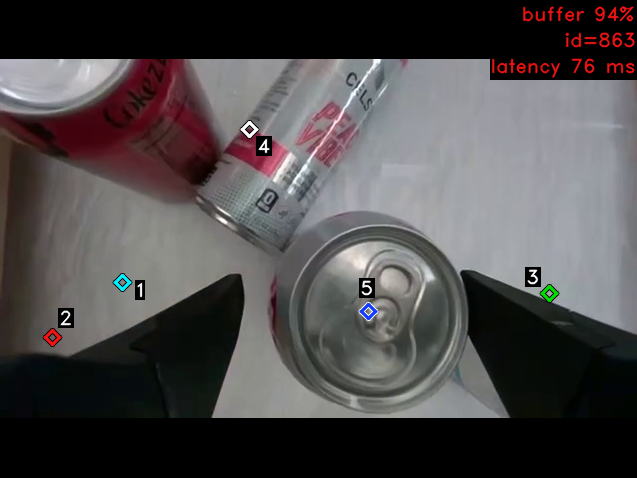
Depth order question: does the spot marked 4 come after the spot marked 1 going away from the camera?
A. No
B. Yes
A. No
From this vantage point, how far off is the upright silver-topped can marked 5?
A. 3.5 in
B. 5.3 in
A. 3.5 in
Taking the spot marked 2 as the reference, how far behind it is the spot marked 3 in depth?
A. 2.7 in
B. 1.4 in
B. 1.4 in
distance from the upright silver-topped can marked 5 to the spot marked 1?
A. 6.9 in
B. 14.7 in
A. 6.9 in
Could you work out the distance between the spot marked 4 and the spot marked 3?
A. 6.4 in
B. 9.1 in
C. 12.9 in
B. 9.1 in
